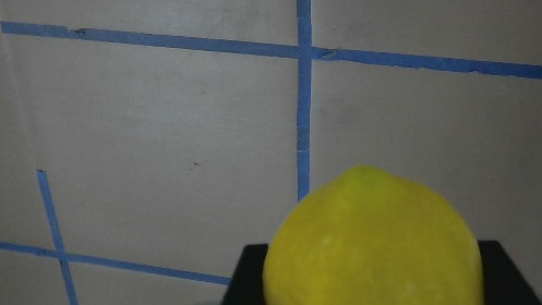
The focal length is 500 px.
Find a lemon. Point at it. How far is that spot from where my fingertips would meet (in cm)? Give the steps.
Where the fingertips would meet: at (371, 270), depth ≈ 16.0 cm
Lemon: at (372, 261), depth ≈ 11.3 cm
Ahead = object depth - fingertip depth = 11.3 - 16.0 = -4.7 cm
Right of the fingertips ≈ -0.3 cm
Down from the fingertips ≈ -1.9 cm
Distance = √(ahead² + right² + down²) = √((-4.7)² + (-0.3)² + (-1.9)²) = 5.1 cm
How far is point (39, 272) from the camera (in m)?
0.52
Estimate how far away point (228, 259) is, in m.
0.47
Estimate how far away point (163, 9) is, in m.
0.37
